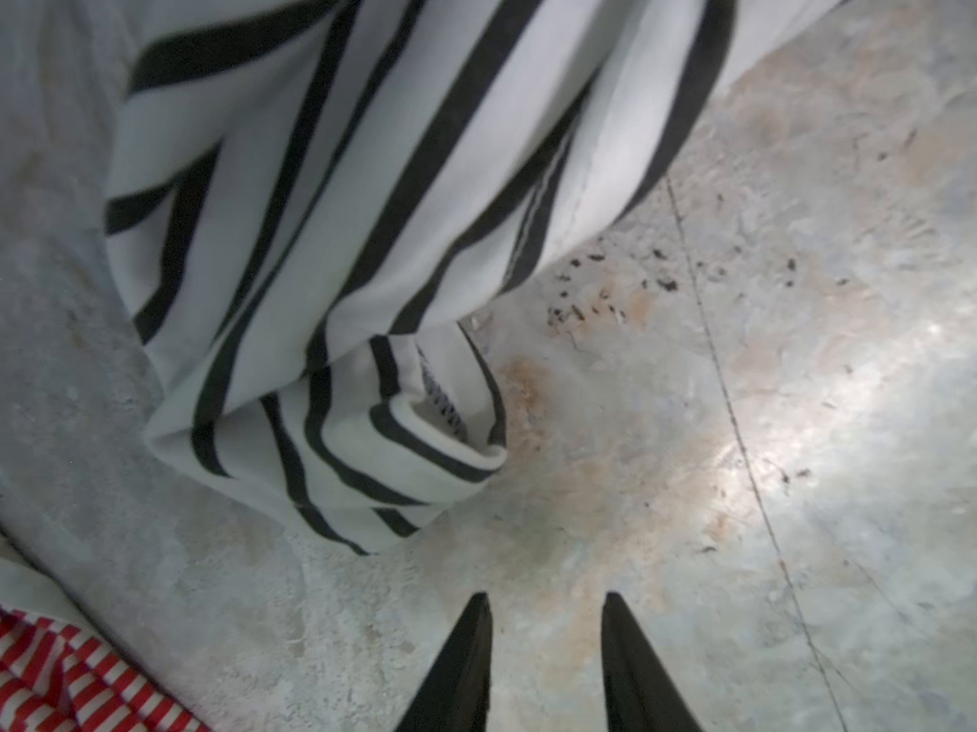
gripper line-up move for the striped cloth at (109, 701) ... Left by 17.1 cm / down by 9.6 cm
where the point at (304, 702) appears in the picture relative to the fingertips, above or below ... Below
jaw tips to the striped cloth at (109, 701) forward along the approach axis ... 3.4 cm
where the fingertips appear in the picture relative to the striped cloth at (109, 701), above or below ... Above
